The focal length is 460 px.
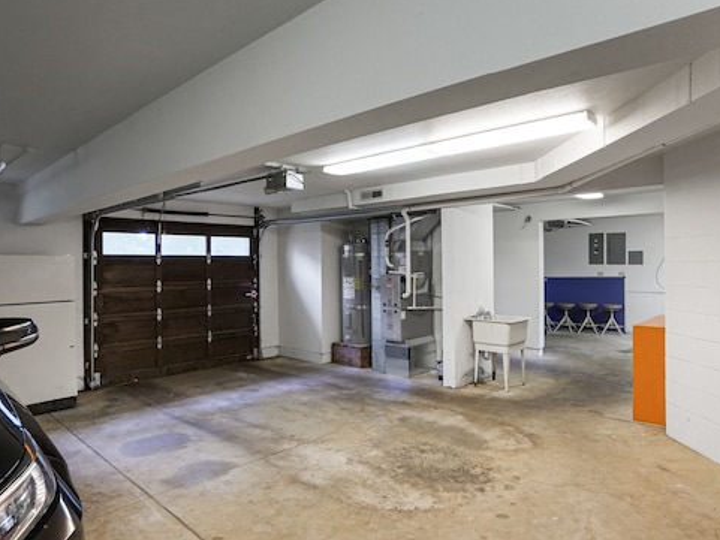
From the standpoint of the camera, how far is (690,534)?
8.31ft

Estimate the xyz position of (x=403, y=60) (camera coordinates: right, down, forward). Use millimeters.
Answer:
(147, -702, 1527)

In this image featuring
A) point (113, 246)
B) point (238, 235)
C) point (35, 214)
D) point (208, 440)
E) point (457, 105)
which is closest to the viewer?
point (457, 105)

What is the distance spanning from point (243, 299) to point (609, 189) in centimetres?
564

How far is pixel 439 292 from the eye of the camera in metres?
6.81

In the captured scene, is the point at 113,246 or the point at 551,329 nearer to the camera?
the point at 113,246

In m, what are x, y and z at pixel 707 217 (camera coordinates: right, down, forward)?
(2.75, -0.41, 3.53)

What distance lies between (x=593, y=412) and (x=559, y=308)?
6159mm

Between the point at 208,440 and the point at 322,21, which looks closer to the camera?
the point at 322,21

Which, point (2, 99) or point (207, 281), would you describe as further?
point (207, 281)

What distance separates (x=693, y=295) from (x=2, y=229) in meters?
7.28

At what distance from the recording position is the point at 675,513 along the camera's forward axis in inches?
108

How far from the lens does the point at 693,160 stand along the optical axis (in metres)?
3.67

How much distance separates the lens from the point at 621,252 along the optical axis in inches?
380

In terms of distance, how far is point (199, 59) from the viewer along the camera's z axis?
225cm

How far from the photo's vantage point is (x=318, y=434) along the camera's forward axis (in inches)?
169

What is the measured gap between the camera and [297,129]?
192 centimetres

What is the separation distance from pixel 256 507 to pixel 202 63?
2628 mm

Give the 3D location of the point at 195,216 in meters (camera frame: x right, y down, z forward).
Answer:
(-2.51, -0.83, 7.18)

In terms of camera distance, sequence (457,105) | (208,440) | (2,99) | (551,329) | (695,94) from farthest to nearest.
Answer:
(551,329), (208,440), (2,99), (695,94), (457,105)

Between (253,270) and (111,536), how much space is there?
5.42 m

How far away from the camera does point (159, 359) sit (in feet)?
22.4

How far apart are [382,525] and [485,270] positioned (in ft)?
14.0
